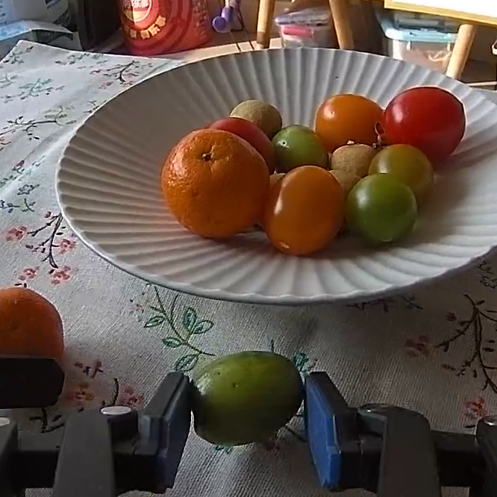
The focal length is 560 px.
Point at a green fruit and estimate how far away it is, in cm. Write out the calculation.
Position in the image: (251, 394)
Endpoints: (247, 351), (249, 443)
Size in pixels = sqrt((249 - 247)^2 + (443 - 351)^2) = 92 px
True size ≈ 2.3 cm
Depth = focal length * true size / size in pixels = 560 * 2.3 / 92 = 14.0 cm
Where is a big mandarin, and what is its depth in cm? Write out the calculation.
Position in the image: (214, 182)
Endpoints: (163, 163), (264, 203)
Size in pixels = sqrt((264 - 163)^2 + (203 - 163)^2) = 109 px
True size ≈ 4.1 cm
Depth = focal length * true size / size in pixels = 560 * 4.1 / 109 = 21.1 cm
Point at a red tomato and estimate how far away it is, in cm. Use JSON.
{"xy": [426, 118], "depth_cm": 22.2}
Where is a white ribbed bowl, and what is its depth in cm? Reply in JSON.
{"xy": [107, 178], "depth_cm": 23.3}
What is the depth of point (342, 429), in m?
0.097
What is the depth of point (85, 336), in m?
0.208
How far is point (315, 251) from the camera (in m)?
0.202
